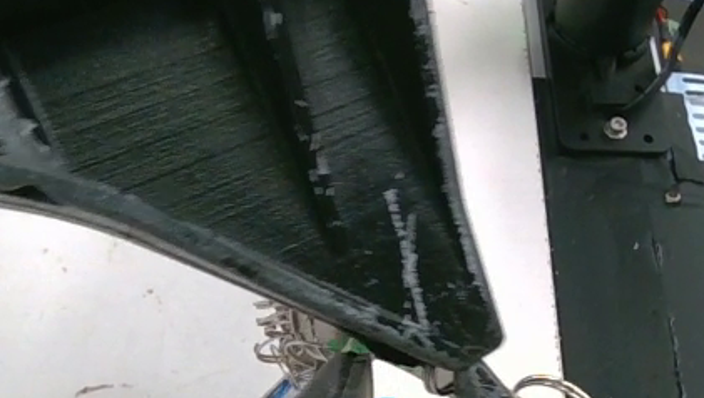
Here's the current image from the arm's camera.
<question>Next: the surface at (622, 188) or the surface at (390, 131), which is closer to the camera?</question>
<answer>The surface at (390, 131).</answer>
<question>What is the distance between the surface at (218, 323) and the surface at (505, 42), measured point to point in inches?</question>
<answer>10.3 inches.</answer>
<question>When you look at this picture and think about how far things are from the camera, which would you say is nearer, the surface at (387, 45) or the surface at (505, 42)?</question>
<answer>The surface at (387, 45).</answer>
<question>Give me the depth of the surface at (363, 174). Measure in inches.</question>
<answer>4.9 inches.</answer>
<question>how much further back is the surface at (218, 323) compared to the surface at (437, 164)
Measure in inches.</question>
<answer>10.3 inches.</answer>
